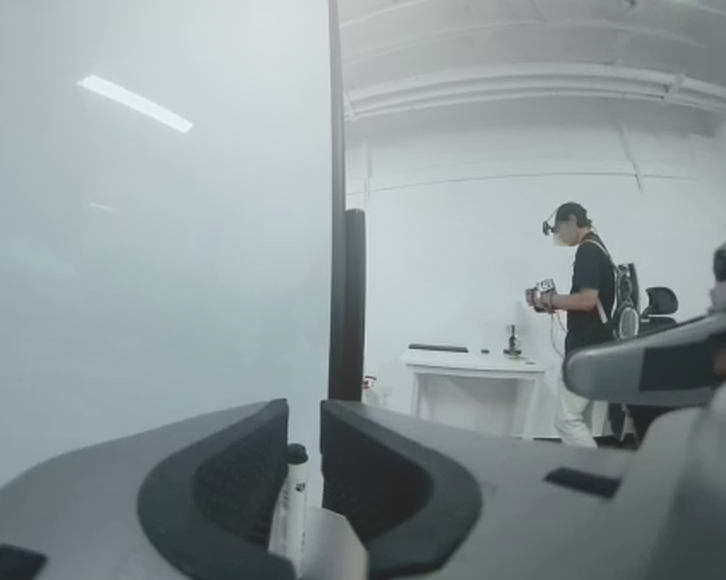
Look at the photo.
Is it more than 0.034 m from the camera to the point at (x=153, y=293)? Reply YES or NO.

YES

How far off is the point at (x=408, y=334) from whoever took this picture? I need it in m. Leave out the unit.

2.24

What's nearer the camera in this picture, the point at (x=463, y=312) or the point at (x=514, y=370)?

point at (x=514, y=370)

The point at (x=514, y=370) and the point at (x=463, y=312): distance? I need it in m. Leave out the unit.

0.73

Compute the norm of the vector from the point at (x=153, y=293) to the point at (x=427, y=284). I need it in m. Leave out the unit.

2.25

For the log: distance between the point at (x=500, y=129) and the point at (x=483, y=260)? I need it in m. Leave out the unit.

1.28

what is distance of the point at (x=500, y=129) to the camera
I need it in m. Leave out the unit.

2.13

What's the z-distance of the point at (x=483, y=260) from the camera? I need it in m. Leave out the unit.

2.12

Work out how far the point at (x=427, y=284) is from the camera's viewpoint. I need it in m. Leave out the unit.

2.23

